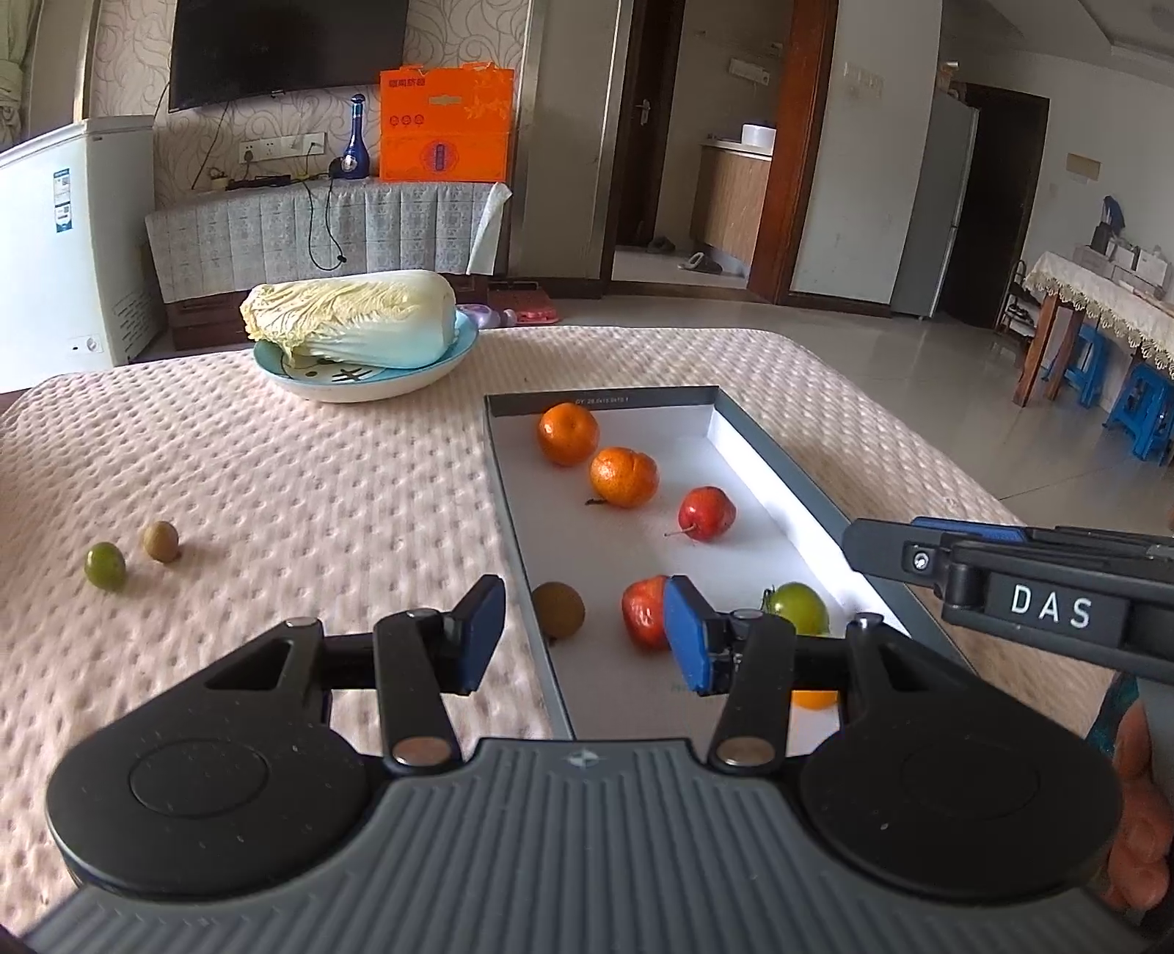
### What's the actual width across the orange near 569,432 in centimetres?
3.8 cm

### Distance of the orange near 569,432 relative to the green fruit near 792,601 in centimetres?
17.1 cm

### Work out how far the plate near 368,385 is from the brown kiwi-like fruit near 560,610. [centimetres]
23.4 cm

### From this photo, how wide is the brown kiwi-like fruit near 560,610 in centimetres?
2.2 cm

